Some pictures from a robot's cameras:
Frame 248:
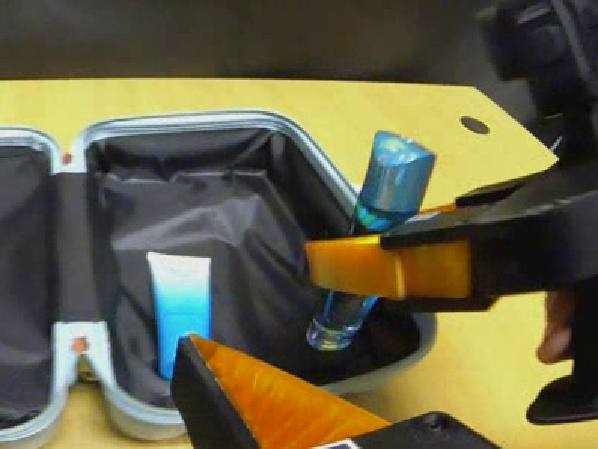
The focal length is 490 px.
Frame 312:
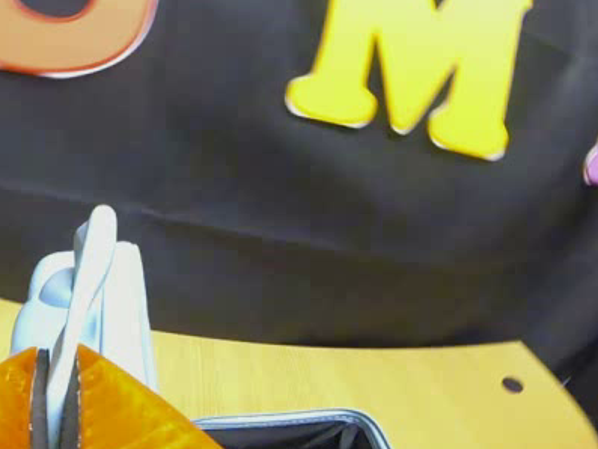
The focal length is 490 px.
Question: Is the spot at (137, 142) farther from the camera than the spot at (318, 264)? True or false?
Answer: False.

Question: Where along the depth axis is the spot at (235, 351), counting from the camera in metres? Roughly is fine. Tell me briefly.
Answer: Around 0.61 meters.

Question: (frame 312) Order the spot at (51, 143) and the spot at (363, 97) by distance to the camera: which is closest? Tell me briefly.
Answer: the spot at (51, 143)

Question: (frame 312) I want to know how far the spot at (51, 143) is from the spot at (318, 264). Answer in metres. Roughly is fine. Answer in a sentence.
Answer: It comes to 0.36 meters.

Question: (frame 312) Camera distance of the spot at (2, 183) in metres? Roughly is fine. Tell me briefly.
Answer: 0.45 meters or so.

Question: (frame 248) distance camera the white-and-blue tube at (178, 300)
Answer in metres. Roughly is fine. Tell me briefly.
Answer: 0.32 meters.

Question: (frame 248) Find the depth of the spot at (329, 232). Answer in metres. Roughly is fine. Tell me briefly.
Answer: Close to 0.41 meters.

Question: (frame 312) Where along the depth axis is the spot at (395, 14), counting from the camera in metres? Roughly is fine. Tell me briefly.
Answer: Maybe 0.52 meters.

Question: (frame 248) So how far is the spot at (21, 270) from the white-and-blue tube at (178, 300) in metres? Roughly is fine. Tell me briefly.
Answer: Looks like 0.11 meters.

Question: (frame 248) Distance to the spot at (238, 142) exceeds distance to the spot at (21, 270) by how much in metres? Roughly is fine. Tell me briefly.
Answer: Approximately 0.19 meters.

